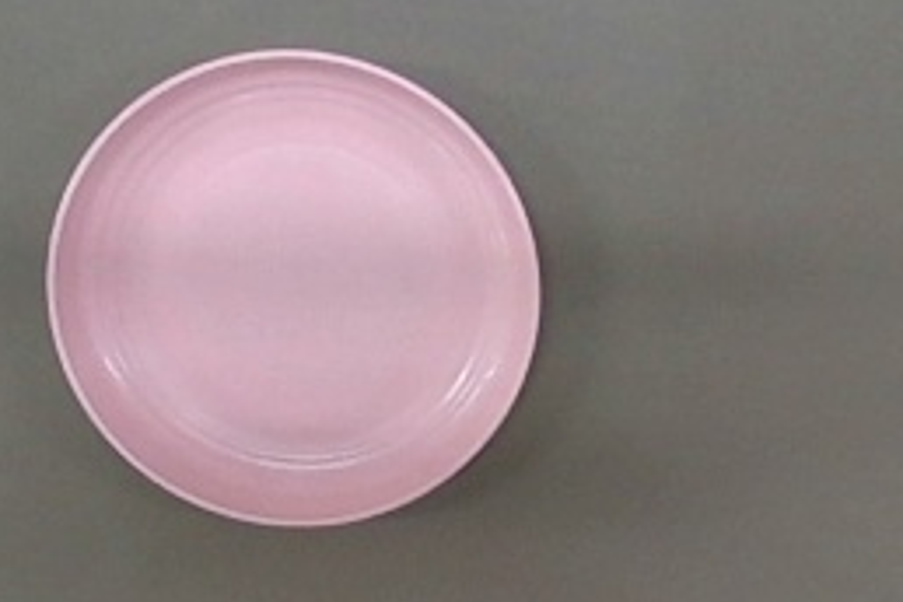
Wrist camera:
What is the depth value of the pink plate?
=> ~56.8 cm
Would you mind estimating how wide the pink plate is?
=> ~19.7 cm
